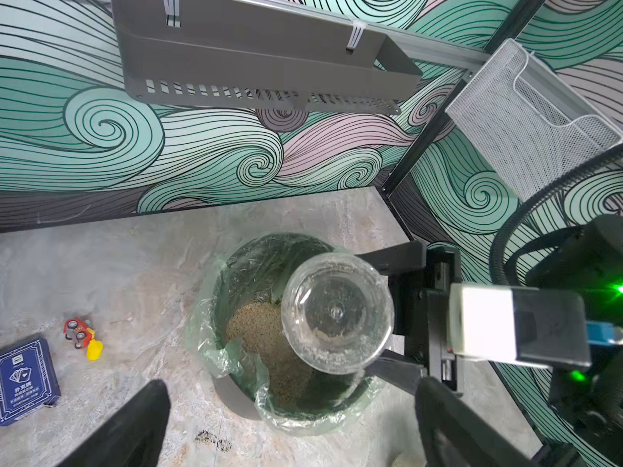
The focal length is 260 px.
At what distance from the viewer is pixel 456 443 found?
7.6cm

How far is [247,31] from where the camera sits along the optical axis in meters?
0.375

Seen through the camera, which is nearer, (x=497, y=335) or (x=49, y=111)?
(x=497, y=335)

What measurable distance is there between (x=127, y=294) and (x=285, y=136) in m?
0.439

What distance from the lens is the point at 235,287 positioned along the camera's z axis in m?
0.324

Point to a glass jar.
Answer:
(326,308)

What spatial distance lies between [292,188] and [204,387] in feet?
1.606

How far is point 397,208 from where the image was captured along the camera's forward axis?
907 millimetres

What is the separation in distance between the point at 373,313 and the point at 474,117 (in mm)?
613

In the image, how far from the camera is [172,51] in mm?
244

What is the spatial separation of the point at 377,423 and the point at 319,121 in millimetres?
588

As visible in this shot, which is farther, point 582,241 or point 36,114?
point 36,114

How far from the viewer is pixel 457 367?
0.644 feet

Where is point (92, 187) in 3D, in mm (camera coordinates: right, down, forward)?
(-432, -85, 486)

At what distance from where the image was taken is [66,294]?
420 mm

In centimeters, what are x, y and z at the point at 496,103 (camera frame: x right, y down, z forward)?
(37.2, -24.7, 56.8)

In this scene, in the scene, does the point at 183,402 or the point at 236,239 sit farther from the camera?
the point at 236,239

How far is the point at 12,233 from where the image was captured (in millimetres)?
441
